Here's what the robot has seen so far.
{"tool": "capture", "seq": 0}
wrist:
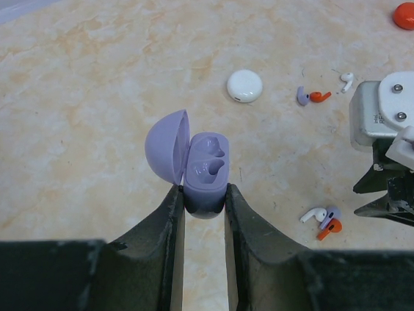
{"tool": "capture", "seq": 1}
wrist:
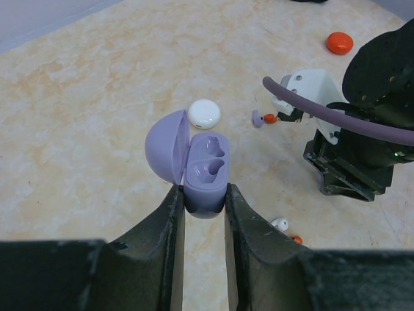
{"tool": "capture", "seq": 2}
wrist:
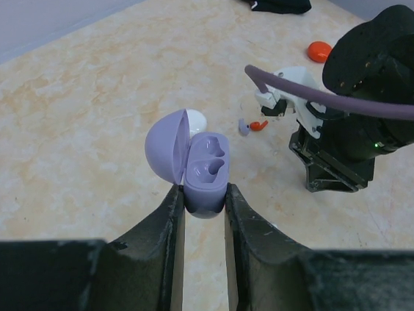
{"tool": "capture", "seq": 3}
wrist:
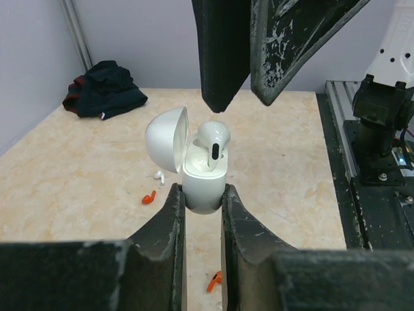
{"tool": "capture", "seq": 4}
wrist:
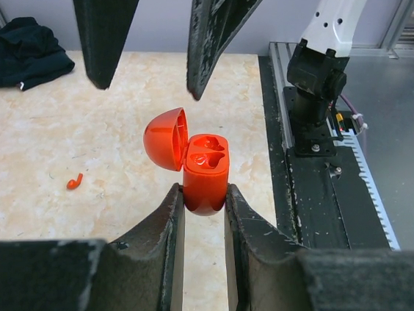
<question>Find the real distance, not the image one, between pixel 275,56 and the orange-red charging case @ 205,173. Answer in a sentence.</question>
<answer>The straight-line distance between pixel 275,56 and the orange-red charging case @ 205,173 is 674 millimetres.</answer>
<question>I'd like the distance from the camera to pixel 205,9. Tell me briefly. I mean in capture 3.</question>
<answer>Pixel 205,9 has a depth from the camera of 134 millimetres.</answer>
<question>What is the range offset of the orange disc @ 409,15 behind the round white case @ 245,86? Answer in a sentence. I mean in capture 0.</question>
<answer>The distance from the camera to the orange disc @ 409,15 exceeds that to the round white case @ 245,86 by 66 millimetres.</answer>
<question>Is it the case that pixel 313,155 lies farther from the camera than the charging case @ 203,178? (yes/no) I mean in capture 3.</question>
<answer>Yes.</answer>
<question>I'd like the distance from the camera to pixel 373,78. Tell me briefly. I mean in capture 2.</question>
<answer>Pixel 373,78 is at a depth of 202 millimetres.</answer>
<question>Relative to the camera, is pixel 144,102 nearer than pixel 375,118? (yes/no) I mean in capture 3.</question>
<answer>No.</answer>
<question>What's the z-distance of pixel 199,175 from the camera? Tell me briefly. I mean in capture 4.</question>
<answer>The camera is separated from pixel 199,175 by 117 millimetres.</answer>
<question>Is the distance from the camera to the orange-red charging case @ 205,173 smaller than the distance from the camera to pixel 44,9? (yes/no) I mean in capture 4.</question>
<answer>Yes.</answer>
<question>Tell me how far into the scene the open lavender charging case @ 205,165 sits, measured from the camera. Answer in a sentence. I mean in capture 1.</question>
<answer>The scene depth at the open lavender charging case @ 205,165 is 137 millimetres.</answer>
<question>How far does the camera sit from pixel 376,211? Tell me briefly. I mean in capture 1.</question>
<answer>Pixel 376,211 is at a depth of 395 millimetres.</answer>
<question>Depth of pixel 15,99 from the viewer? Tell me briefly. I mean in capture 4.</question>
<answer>The camera's distance to pixel 15,99 comes out to 609 millimetres.</answer>
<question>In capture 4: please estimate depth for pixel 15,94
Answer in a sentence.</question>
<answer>The estimated depth of pixel 15,94 from the camera is 622 millimetres.</answer>
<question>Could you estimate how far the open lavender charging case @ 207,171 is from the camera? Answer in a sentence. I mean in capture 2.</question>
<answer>Looking through the camera, the open lavender charging case @ 207,171 is about 135 millimetres away.</answer>
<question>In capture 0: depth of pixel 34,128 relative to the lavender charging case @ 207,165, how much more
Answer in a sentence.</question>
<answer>The range offset of pixel 34,128 beyond the lavender charging case @ 207,165 is 242 millimetres.</answer>
